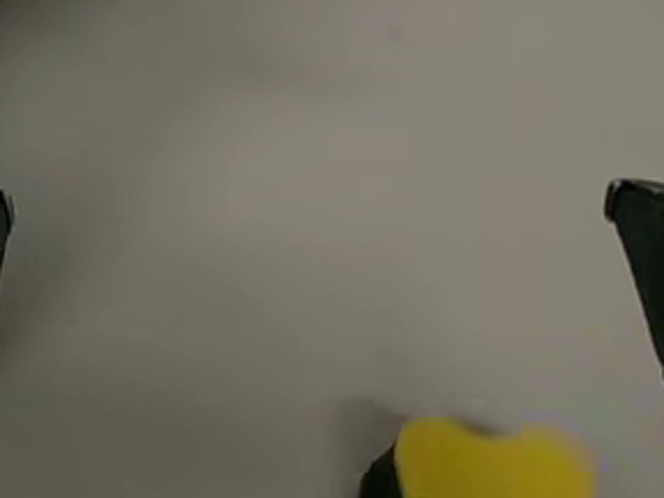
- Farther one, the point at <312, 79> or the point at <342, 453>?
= point at <312, 79>
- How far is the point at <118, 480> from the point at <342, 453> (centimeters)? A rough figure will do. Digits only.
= 5
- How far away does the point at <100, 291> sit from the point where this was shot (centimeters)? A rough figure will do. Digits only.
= 21
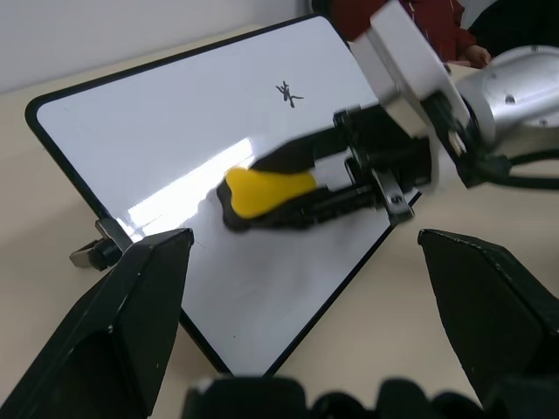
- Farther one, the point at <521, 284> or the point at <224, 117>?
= point at <224, 117>
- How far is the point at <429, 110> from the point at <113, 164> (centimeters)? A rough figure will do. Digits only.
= 16
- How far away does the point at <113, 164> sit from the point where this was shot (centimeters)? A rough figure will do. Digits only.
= 19
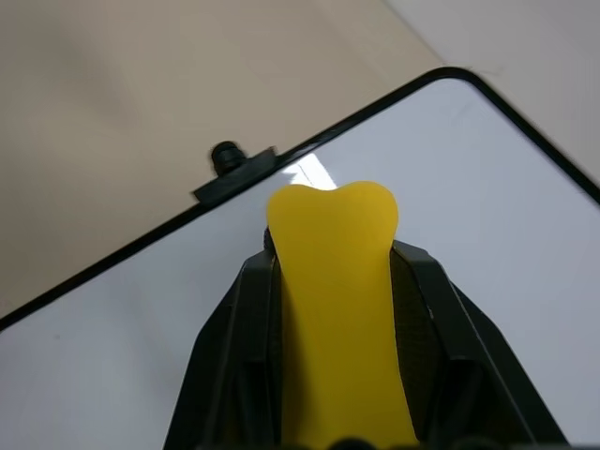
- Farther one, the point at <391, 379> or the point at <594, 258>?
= point at <594, 258>
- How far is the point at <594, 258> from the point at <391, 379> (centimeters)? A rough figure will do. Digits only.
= 7
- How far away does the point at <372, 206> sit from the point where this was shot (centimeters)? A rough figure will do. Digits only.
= 9
